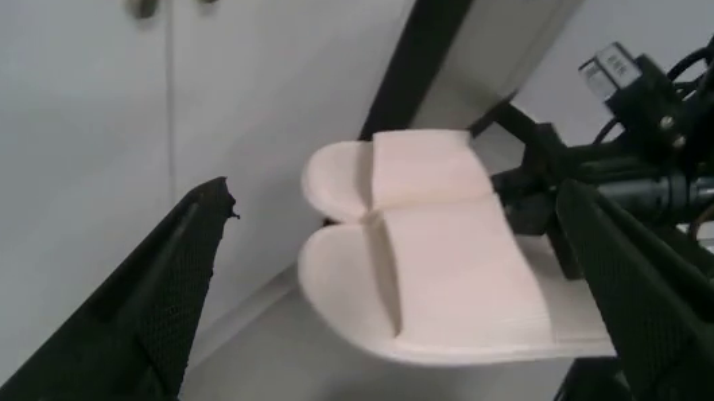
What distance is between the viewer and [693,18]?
1334mm

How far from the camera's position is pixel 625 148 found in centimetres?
28.8

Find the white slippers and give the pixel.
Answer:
(430, 264)

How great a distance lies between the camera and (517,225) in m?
0.314

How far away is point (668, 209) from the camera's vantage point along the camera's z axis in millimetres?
279

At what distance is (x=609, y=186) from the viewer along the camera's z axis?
0.275m

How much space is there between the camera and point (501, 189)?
1.045 feet
